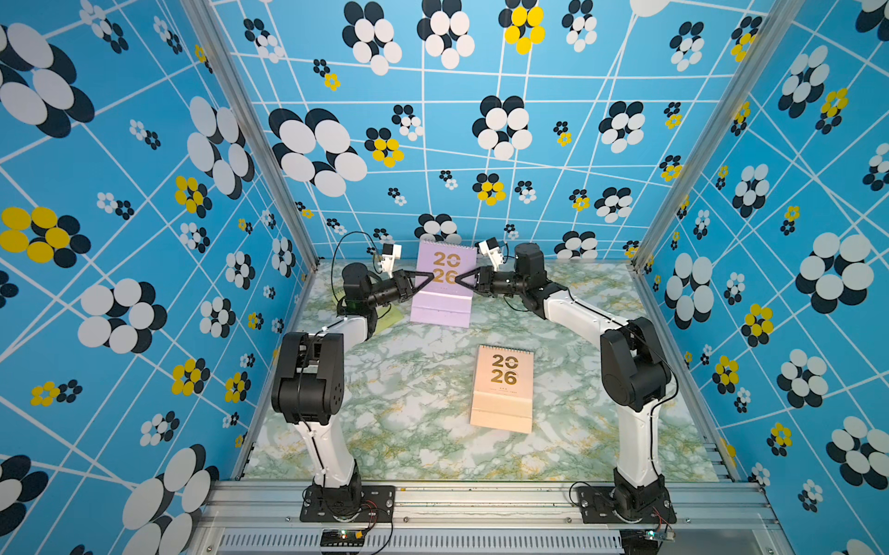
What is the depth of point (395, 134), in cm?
92.3
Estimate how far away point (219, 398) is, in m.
0.793
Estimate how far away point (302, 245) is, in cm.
119.6
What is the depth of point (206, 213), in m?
0.748
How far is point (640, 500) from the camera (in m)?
0.639
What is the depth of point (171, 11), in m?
0.645
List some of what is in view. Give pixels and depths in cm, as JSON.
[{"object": "pink calendar", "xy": [503, 384], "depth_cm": 88.2}, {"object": "left green circuit board", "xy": [328, 538], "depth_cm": 73.0}, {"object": "aluminium front rail", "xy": [492, 520], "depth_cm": 73.9}]
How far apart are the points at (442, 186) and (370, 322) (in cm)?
50.8
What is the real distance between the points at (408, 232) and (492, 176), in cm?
34.8
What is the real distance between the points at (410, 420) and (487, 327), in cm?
35.7
